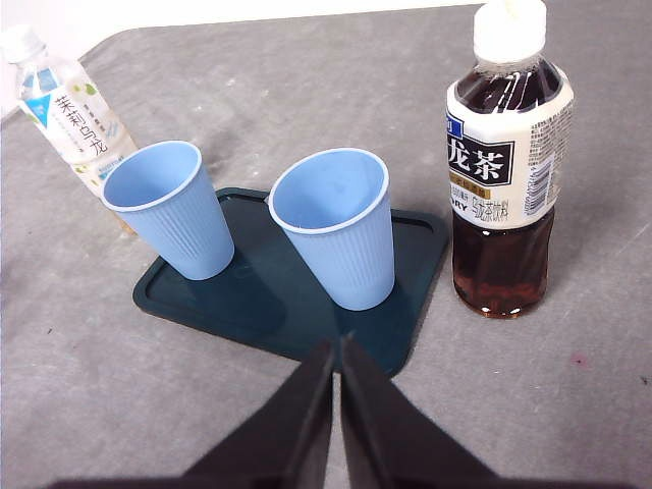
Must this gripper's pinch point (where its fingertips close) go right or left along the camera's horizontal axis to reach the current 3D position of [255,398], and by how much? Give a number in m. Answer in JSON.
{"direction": "left", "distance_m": 0.059}

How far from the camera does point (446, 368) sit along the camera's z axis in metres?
0.318

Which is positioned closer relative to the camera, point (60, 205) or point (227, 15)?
point (60, 205)

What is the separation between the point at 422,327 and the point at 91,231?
38.9 cm

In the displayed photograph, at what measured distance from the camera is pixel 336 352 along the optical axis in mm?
342

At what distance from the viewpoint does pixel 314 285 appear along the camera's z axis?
38.9cm

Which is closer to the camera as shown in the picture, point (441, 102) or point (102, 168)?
point (102, 168)

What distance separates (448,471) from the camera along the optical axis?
0.067 meters

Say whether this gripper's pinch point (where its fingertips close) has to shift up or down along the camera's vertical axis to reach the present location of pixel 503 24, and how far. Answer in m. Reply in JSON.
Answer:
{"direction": "up", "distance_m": 0.122}

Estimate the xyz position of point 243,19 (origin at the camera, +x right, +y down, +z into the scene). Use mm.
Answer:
(-159, -395, 815)

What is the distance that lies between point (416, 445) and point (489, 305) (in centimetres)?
26.7

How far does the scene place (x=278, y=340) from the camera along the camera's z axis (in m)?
0.361

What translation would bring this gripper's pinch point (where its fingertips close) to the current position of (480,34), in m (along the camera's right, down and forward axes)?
(0.063, -0.121, 0.078)

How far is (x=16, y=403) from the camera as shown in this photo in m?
0.384

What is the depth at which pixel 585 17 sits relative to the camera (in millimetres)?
564

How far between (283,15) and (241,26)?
0.080 m

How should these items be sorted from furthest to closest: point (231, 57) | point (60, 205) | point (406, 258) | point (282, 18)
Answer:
point (282, 18)
point (231, 57)
point (60, 205)
point (406, 258)

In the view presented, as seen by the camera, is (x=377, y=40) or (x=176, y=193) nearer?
(x=176, y=193)

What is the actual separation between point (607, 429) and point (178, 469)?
0.275 m

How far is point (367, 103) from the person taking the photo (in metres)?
0.557

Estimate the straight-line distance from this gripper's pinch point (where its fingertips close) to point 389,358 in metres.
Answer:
0.216

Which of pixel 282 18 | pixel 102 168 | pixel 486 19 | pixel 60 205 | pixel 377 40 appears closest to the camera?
pixel 486 19

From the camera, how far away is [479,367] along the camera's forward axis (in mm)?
313

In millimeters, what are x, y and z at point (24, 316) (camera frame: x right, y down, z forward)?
(-304, 72, 453)

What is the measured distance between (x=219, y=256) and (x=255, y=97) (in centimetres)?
30.3

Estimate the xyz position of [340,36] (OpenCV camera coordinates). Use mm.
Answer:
(10, -310, 690)

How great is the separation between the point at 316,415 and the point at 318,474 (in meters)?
0.018
